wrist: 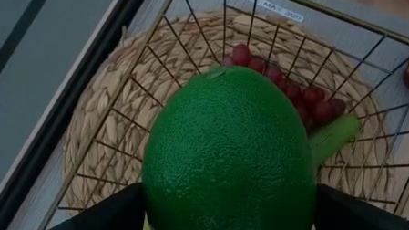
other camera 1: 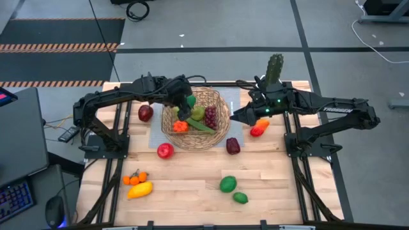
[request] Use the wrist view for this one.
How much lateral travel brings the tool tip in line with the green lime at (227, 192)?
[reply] Left 0.4cm
